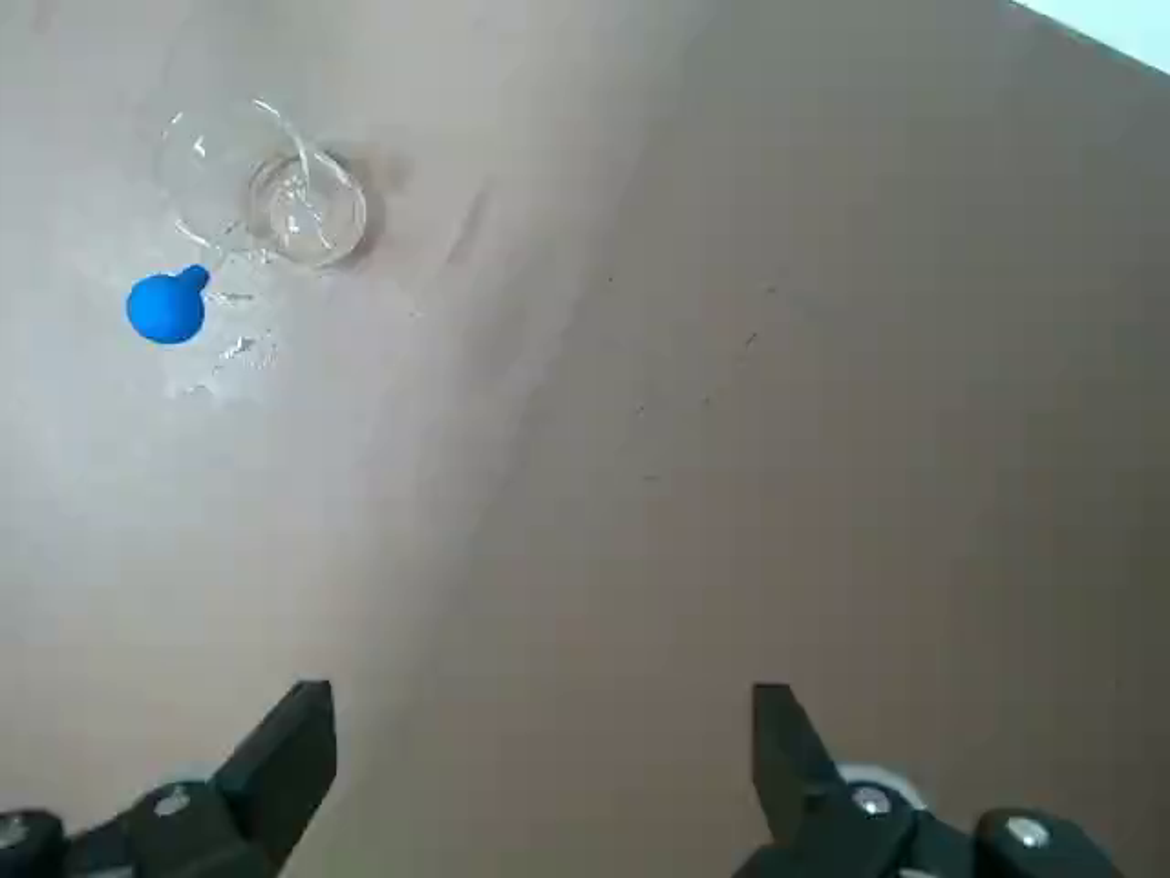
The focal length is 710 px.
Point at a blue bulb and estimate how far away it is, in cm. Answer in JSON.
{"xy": [165, 302], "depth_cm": 34.4}
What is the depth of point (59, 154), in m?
0.534
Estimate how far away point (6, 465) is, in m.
0.562
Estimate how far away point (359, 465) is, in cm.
56.0
